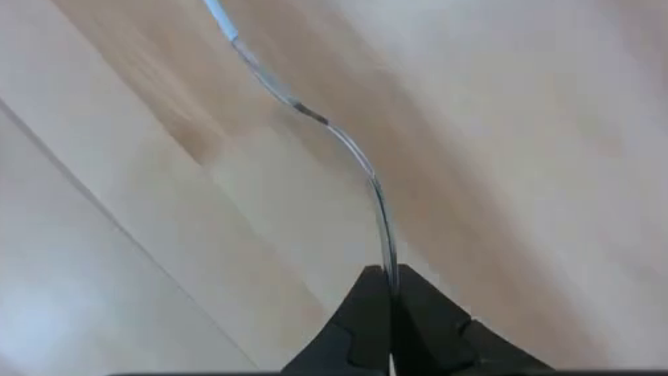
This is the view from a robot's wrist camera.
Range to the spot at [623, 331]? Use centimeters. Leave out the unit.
18.2
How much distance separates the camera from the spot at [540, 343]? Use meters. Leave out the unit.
0.186
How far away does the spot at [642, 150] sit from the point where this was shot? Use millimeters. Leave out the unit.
166
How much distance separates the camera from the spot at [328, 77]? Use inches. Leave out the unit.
6.7
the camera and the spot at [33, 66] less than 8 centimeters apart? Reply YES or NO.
NO.
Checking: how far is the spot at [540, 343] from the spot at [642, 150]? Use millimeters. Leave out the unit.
92
